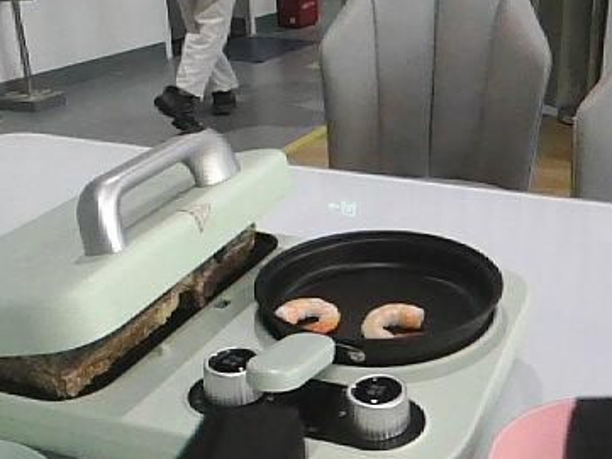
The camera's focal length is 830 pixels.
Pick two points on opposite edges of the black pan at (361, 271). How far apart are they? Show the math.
True size ≈ 15.6 cm
Opposite edges: (256, 298), (499, 298)
Size in pixels = 499 − 256 = 243 px
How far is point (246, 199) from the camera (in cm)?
56.7
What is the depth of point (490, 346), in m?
0.513
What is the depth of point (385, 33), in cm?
181.7
